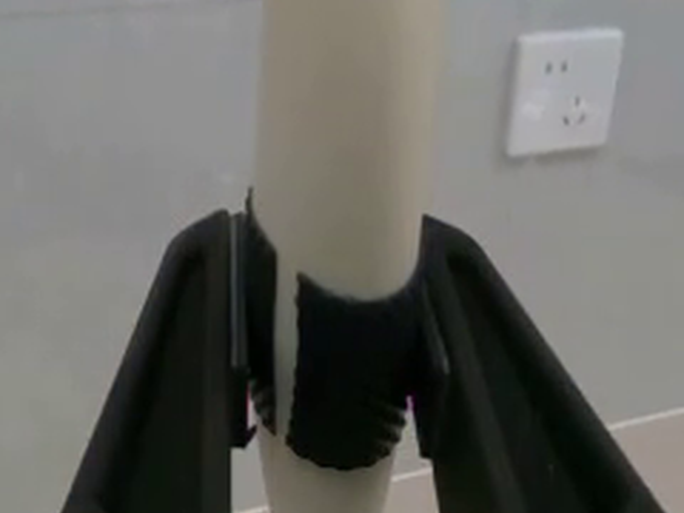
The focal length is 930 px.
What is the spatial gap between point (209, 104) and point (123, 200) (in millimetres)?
76

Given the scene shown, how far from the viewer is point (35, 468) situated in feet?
1.95

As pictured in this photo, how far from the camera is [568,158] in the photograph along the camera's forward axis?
2.214ft

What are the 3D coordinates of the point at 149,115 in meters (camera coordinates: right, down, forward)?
(-0.112, -0.080, 0.534)

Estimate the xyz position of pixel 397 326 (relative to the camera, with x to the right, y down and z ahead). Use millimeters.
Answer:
(5, 7, 95)

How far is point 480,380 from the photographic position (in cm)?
8.6

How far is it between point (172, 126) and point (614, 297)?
39.5cm

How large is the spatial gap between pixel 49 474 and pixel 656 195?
0.49 meters

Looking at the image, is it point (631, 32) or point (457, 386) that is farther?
point (631, 32)

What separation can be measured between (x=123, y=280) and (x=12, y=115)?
0.12 metres

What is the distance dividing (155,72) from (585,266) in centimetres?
37.1

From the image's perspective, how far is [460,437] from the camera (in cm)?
8.6

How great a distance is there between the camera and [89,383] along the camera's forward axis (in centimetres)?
58.7

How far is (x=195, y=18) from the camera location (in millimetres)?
523

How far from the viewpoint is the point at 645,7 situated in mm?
650

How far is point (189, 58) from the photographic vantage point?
531mm

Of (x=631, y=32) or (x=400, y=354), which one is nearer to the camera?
(x=400, y=354)

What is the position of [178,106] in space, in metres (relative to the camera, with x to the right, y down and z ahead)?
(-0.096, -0.085, 0.539)

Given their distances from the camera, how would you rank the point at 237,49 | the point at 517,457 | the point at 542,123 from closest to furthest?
the point at 517,457
the point at 237,49
the point at 542,123

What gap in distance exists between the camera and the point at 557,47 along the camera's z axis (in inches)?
24.66

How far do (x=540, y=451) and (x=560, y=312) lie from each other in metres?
0.67

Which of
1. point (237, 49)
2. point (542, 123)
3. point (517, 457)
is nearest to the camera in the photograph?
point (517, 457)
